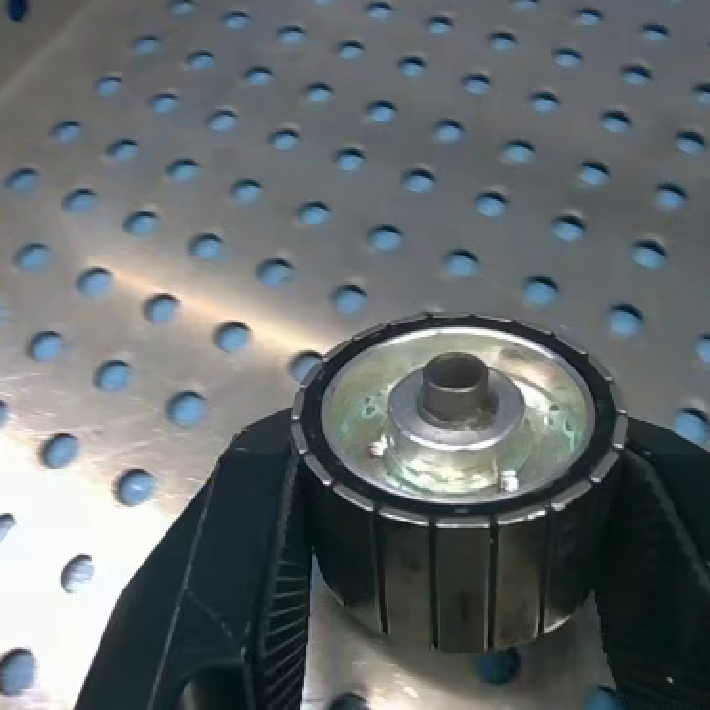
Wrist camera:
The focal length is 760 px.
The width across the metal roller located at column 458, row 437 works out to 34 mm.
